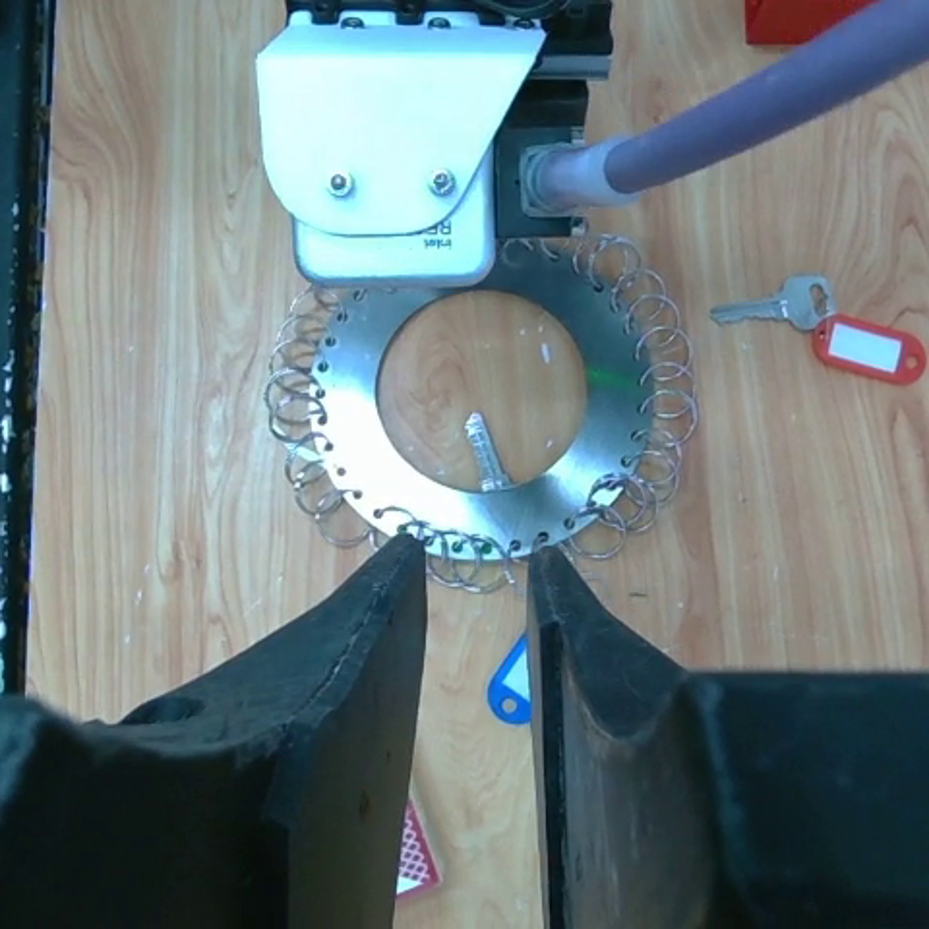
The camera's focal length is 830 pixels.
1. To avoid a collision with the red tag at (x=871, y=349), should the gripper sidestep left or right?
left
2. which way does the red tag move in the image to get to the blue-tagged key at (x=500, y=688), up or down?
down
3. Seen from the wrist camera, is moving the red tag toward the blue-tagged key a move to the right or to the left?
left
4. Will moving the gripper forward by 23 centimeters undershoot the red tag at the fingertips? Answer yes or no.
no
